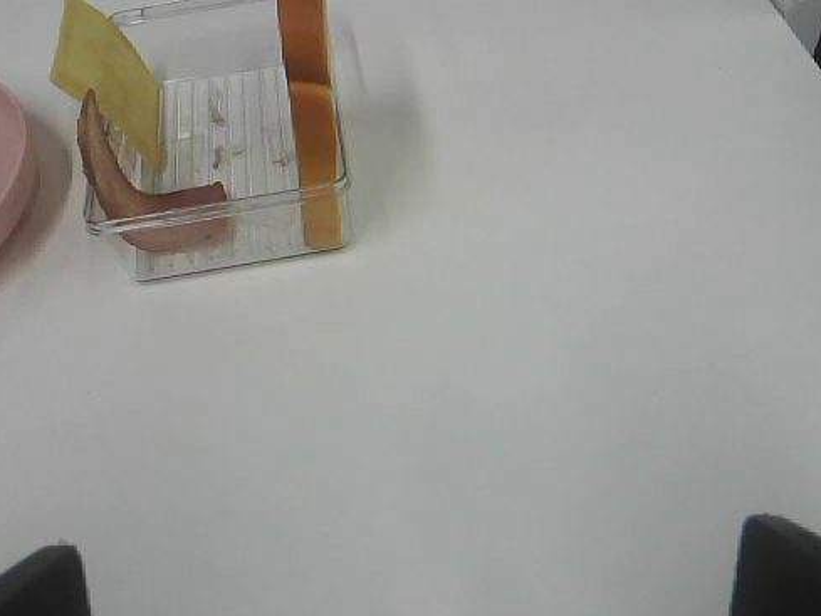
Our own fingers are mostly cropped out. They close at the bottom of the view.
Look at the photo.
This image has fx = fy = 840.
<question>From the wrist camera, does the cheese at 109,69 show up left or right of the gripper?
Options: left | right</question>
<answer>left</answer>
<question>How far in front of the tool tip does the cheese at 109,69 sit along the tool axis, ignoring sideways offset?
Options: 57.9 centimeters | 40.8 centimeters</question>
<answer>40.8 centimeters</answer>
